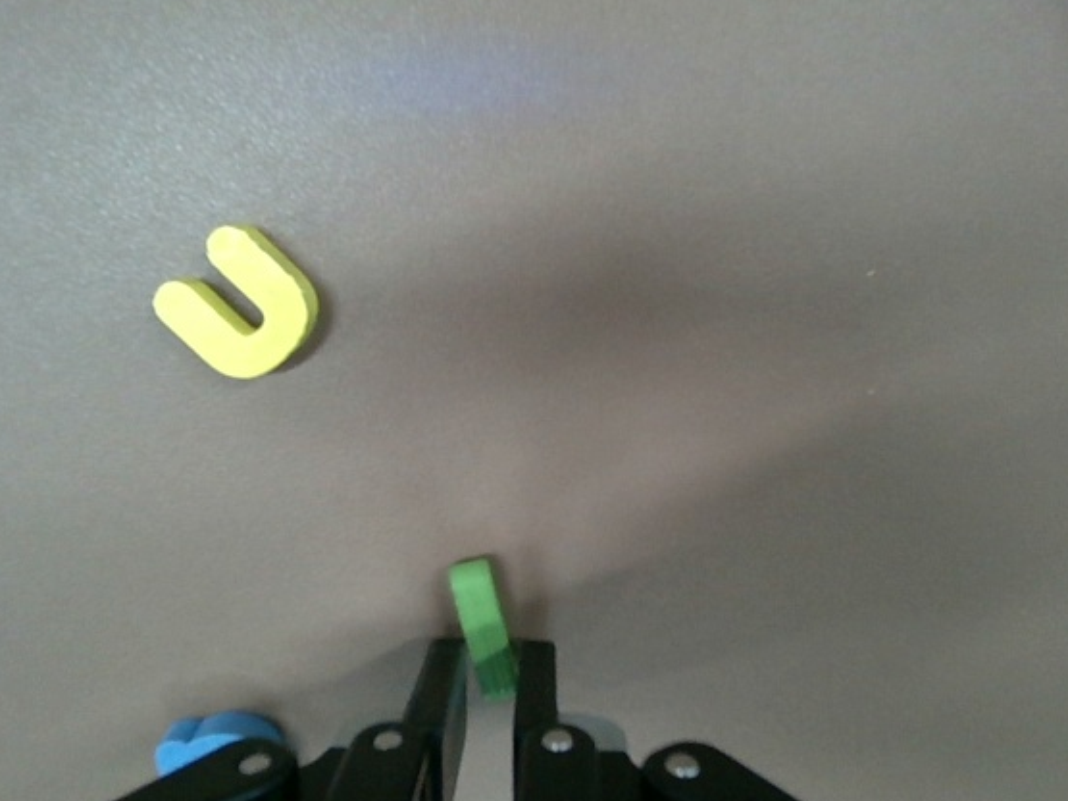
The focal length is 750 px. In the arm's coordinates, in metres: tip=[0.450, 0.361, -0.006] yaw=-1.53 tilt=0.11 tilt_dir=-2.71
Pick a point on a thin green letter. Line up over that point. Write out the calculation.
Thin green letter: pixel (485, 626)
Where the gripper would land: (496, 688)
Offset right in the image ≈ -0.001 m
Offset up in the image ≈ 0.018 m
Image right, in the arm's axes = (cos(yaw), sin(yaw)) = (cos(-1.53), sin(-1.53)) = (0.041, -0.999)
Image up, in the arm's axes = (-sin(yaw), cos(yaw)) = (0.999, 0.041)
Move = offset right * image right + offset up * image up = -0.001 * (0.041, -0.999) + 0.018 * (0.999, 0.041) = (0.018, 0.002) m
New position = tip + move = (0.450, 0.361) + (0.018, 0.002) = (0.468, 0.363) m
Length of the move = sqrt(0.018^2 + 0.002^2) = 0.018 m
Already lined up (within 0.02 m)? 0.018 < 0.02, so yes
